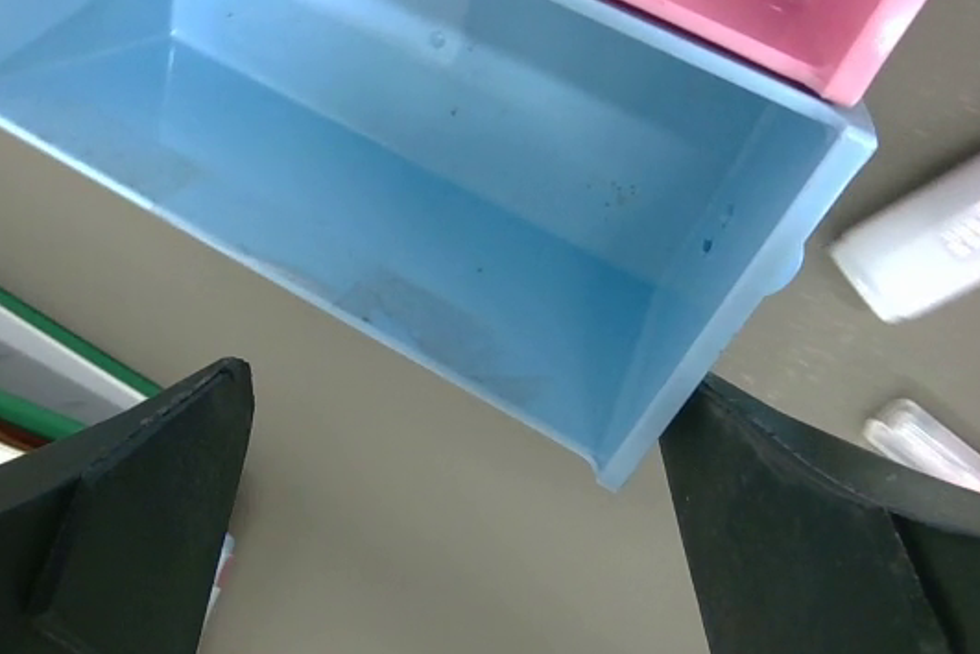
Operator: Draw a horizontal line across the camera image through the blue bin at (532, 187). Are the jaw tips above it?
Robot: No.
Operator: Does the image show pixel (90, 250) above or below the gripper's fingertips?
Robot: Above.
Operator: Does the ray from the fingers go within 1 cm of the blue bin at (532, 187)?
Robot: No.
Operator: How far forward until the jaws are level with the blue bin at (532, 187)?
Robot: 5.8 cm.
